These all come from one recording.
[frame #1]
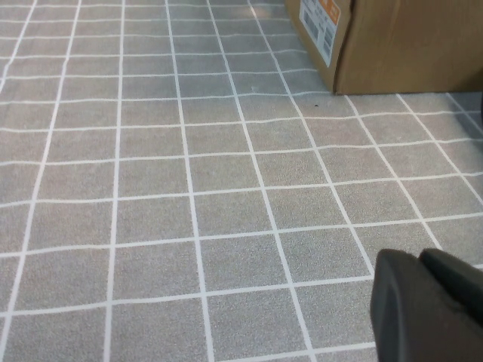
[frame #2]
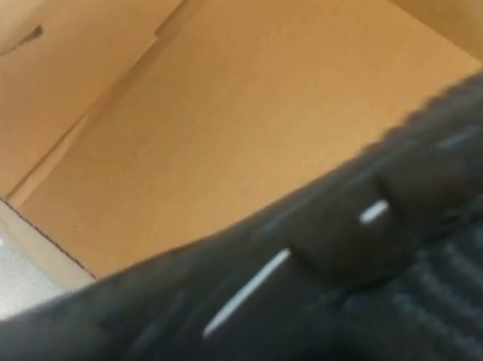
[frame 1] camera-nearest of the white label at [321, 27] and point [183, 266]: point [183, 266]
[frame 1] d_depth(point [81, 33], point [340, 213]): 6.6 inches
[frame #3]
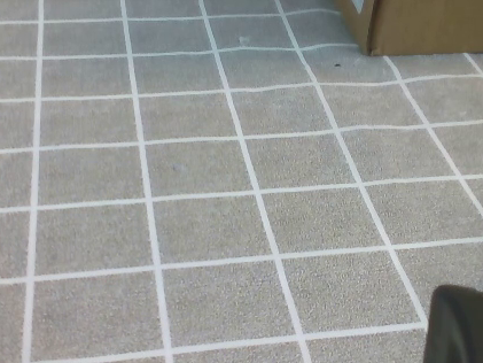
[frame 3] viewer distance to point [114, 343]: 9.7 inches
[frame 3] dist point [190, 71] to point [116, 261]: 5.5 inches
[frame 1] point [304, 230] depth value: 11.2 inches
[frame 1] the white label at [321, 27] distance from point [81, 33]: 9.4 inches
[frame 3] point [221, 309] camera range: 10.3 inches
